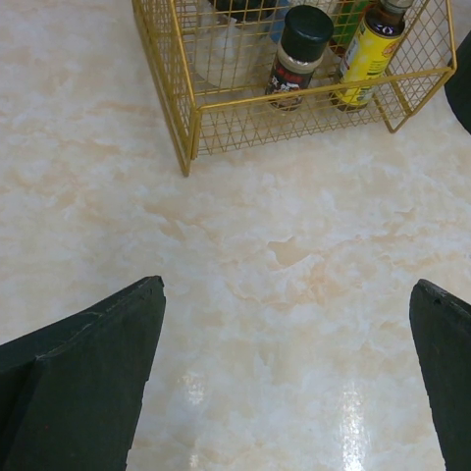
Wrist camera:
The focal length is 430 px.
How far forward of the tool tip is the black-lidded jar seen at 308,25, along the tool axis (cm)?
26.8

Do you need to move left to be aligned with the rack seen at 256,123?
yes

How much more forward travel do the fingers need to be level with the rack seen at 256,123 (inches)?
12.3

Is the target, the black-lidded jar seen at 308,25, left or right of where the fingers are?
right

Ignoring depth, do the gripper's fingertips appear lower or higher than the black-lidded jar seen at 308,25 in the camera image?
lower

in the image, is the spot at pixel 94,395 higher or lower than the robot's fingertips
lower

